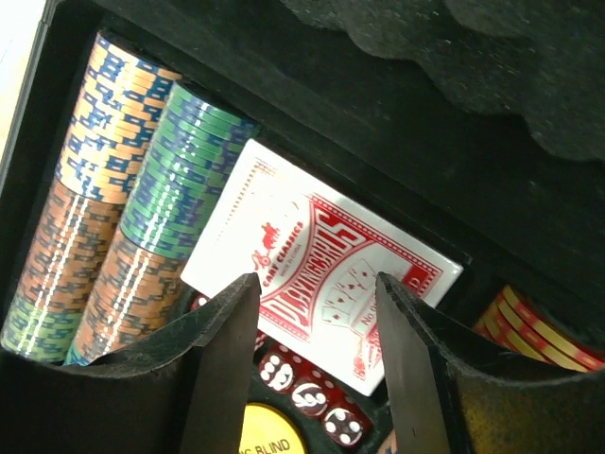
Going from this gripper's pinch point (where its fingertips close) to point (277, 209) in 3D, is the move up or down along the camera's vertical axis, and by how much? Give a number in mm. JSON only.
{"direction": "up", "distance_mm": 35}

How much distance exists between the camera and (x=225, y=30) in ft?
0.438

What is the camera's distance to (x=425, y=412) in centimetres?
7.8

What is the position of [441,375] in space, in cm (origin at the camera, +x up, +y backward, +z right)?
(-2.5, -6.9, 2.4)

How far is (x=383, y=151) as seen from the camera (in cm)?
11.9

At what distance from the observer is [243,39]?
131 mm

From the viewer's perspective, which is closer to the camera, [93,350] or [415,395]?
[415,395]

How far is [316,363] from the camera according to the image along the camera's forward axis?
16.3cm

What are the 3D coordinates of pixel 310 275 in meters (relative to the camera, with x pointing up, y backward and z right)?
(-0.019, -0.157, 0.003)

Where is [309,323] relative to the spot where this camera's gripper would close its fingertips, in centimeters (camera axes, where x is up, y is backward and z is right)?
(-1.0, -1.4, -0.1)

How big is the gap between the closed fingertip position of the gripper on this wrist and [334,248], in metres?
0.022

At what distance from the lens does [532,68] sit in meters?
0.082

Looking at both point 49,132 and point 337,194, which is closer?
point 337,194

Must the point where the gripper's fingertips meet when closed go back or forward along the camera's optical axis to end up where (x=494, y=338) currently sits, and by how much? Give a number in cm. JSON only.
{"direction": "back", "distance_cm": 2.3}

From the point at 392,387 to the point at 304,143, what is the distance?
0.085 meters

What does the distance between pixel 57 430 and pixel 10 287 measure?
22.7 centimetres

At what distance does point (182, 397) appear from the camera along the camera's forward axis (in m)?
0.069

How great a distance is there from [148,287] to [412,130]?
0.131m

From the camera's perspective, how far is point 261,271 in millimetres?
163

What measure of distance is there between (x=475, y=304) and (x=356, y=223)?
0.164 feet

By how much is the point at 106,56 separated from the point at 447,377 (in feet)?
0.569

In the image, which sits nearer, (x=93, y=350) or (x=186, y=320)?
(x=186, y=320)

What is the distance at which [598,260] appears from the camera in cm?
9.7

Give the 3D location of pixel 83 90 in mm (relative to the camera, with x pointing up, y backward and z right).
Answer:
(58, -177, -93)

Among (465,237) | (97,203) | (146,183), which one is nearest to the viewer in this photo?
(465,237)

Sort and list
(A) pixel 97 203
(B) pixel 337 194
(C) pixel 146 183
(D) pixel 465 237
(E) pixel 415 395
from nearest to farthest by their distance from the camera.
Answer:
1. (E) pixel 415 395
2. (D) pixel 465 237
3. (B) pixel 337 194
4. (C) pixel 146 183
5. (A) pixel 97 203

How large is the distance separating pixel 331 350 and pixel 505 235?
0.081m
